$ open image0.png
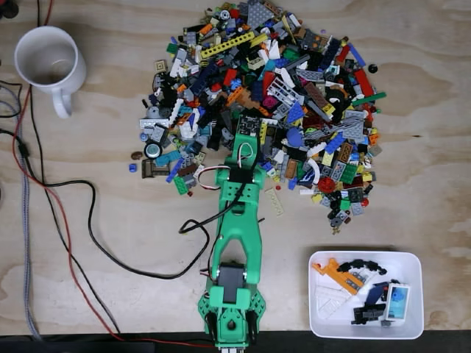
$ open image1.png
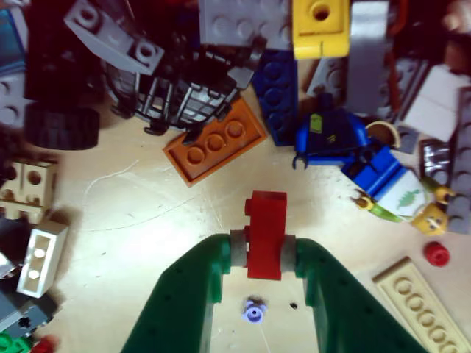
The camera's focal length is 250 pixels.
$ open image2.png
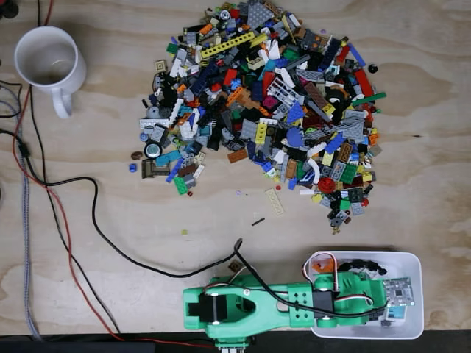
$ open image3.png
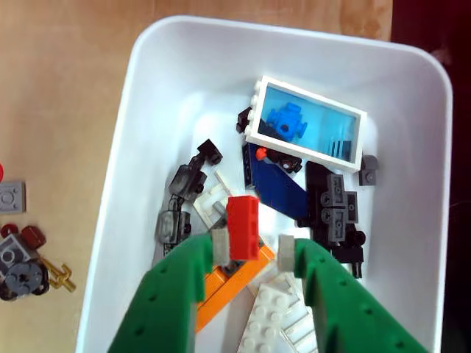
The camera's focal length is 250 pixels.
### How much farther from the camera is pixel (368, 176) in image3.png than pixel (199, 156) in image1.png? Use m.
0.072 m

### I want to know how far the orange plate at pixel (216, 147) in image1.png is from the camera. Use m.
0.146 m

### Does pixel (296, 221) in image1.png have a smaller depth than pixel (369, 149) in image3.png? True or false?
True

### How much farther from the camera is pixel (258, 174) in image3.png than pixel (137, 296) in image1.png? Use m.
0.049 m

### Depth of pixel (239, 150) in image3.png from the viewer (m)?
0.228 m

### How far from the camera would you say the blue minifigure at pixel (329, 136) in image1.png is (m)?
0.133 m

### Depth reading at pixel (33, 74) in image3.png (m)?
0.233 m

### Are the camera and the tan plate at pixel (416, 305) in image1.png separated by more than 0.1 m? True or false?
True

